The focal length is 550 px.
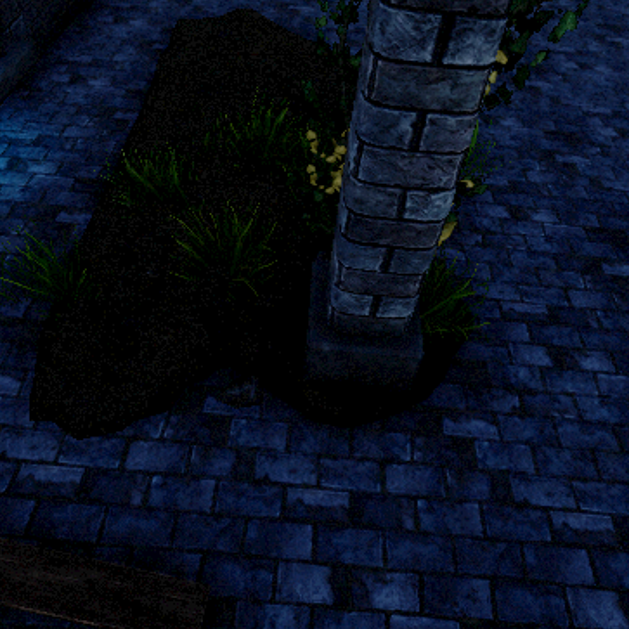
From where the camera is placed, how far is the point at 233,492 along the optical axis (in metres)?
3.32

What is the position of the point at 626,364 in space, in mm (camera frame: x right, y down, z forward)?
(2203, 315, 4050)

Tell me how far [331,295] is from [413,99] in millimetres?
1357

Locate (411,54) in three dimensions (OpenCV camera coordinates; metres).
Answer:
(0.36, -0.97, 1.92)

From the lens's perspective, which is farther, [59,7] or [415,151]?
[59,7]

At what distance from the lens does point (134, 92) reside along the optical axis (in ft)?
18.3

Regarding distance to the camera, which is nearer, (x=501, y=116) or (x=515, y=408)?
(x=515, y=408)

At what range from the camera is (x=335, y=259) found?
9.82 ft

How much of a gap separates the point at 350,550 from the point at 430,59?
8.26 ft

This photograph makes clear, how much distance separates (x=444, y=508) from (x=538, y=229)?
2.63 m

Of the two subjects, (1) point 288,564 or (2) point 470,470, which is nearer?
(1) point 288,564

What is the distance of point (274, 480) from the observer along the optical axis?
338 centimetres

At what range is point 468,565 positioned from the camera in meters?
3.21

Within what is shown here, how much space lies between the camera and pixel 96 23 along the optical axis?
6.43m

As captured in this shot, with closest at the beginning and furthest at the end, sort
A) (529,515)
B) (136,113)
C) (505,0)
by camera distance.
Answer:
1. (505,0)
2. (529,515)
3. (136,113)

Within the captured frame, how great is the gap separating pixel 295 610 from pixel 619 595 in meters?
1.69

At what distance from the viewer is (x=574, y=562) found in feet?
10.7

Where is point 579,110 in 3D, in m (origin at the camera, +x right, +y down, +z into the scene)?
(3.05, -2.37, 6.07)

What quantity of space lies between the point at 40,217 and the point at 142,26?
11.5 feet

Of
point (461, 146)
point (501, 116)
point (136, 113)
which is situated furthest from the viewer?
point (501, 116)

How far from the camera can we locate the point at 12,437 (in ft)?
11.1

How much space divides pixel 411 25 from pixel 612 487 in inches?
118

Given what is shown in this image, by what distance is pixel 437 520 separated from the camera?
3330mm
